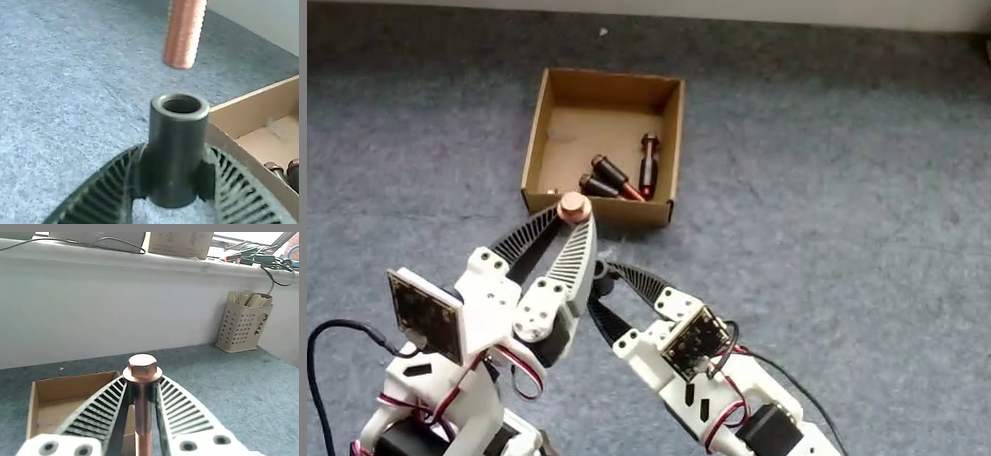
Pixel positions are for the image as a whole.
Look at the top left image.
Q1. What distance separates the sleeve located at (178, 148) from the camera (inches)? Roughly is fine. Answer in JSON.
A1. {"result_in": 4}

